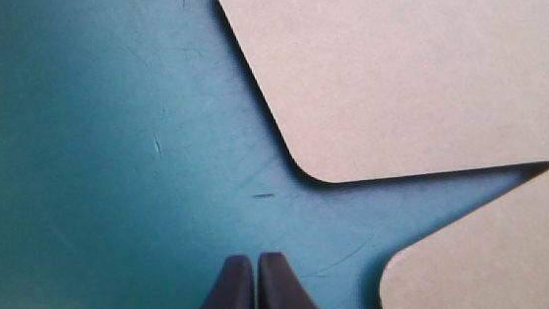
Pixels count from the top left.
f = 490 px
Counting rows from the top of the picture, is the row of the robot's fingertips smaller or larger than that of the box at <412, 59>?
larger

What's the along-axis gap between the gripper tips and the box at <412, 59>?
about 123 mm

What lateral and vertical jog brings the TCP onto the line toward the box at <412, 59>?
right: 73 mm; up: 37 mm

